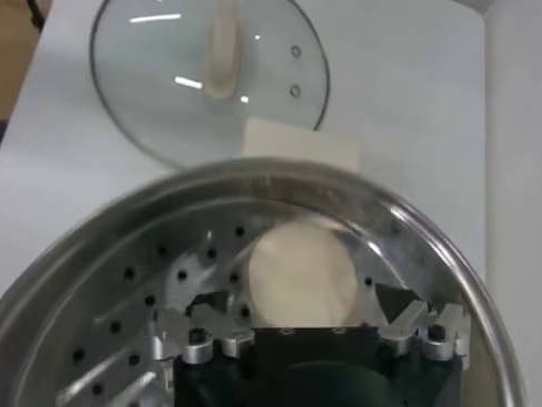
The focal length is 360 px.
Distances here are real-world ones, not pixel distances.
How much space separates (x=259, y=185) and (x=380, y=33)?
421mm

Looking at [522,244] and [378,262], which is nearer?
[378,262]

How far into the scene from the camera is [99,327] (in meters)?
0.228

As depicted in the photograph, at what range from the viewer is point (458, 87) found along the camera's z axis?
53.0 cm

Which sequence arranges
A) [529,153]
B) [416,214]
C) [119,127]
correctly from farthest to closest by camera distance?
[529,153], [119,127], [416,214]

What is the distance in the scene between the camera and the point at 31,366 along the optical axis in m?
0.209

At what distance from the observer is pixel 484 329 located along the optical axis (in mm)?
219

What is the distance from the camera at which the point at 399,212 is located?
0.720ft

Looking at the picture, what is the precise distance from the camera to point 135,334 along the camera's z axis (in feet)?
0.765

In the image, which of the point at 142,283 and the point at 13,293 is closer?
the point at 13,293

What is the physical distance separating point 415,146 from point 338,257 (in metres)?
0.312

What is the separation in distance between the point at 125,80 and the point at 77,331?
0.991ft

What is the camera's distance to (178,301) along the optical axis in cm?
24.3

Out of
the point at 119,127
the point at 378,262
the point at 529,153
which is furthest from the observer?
the point at 529,153

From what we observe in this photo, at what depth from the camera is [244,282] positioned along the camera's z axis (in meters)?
0.253

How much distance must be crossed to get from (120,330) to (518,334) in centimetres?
46.1

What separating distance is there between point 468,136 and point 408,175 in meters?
0.126

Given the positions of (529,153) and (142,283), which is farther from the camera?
(529,153)

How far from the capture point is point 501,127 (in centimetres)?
52.2

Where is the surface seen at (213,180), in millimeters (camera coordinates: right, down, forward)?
(-31, -12, 201)

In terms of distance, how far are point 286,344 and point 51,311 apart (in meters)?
0.145

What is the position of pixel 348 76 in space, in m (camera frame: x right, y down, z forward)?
(0.105, -0.171, 0.490)

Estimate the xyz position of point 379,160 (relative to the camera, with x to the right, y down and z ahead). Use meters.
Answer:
(0.140, -0.055, 0.466)
